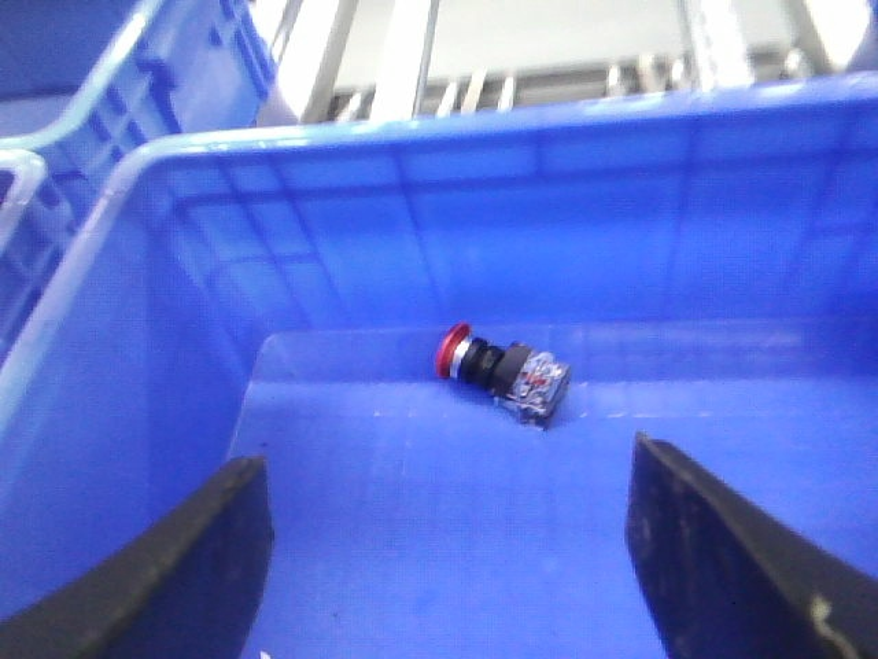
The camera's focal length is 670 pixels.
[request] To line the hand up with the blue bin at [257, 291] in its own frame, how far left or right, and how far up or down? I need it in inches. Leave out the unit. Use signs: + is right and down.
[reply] [-4.7, 2.7]
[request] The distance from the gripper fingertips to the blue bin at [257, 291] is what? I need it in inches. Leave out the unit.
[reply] 13.4
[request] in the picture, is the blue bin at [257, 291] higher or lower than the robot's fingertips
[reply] higher
